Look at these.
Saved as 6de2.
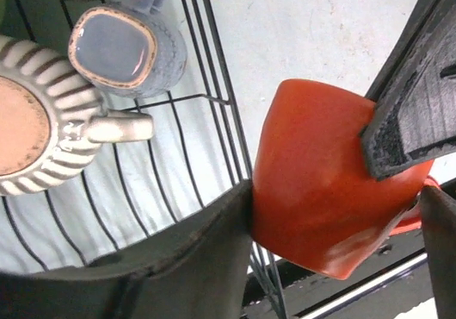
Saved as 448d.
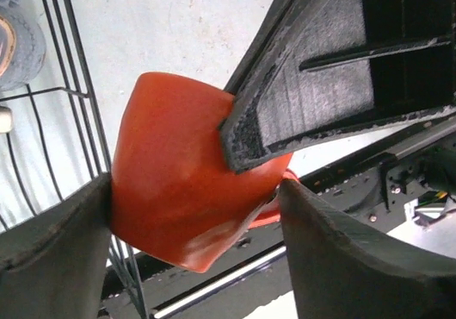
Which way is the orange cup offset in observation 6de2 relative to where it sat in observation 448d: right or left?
right

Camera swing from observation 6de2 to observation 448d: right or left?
right

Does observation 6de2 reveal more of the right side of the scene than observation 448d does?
no

